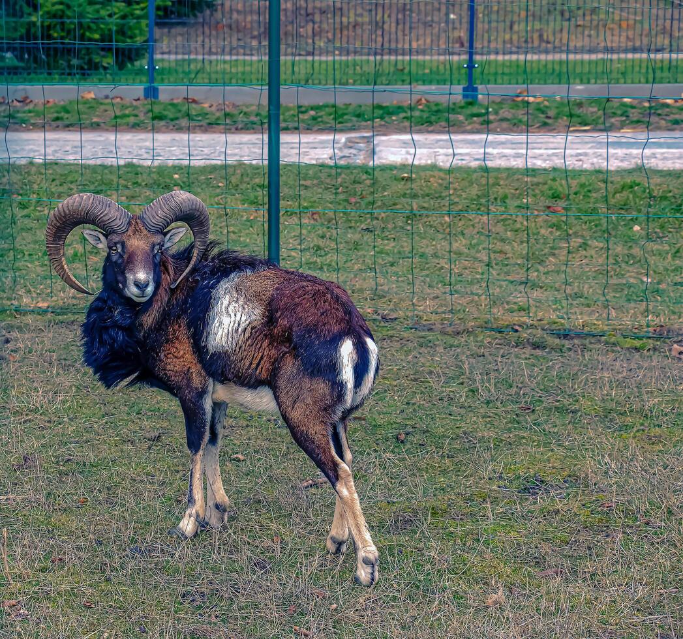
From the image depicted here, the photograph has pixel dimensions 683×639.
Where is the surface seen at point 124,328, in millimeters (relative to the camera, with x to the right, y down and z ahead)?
(-1096, 48, 4844)

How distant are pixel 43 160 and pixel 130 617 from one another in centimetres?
865

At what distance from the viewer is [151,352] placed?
15.9 ft

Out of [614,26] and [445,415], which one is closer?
[445,415]

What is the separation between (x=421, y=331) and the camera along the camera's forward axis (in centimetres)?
736

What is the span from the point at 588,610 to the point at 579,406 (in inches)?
88.2

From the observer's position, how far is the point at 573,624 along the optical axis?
3934mm

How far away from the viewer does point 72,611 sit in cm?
402

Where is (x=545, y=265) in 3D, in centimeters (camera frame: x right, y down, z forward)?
(186, -49, 872)

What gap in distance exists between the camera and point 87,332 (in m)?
4.98

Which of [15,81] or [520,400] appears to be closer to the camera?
[520,400]

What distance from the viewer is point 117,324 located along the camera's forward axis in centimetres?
485

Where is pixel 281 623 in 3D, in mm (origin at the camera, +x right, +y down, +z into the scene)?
(-248, 1257, 3963)

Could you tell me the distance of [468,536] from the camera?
4637 mm

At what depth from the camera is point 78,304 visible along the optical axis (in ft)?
25.7

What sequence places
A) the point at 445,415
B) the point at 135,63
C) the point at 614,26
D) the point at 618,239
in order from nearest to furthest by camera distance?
the point at 445,415 → the point at 618,239 → the point at 135,63 → the point at 614,26

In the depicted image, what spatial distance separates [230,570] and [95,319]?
1.49 m

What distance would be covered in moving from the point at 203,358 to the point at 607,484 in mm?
2255

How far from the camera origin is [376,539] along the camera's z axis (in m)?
4.62

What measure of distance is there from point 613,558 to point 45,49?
13.6 m

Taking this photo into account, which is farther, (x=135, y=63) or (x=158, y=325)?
(x=135, y=63)

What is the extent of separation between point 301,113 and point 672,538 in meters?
10.8

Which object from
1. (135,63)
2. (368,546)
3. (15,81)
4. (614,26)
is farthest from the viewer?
(614,26)
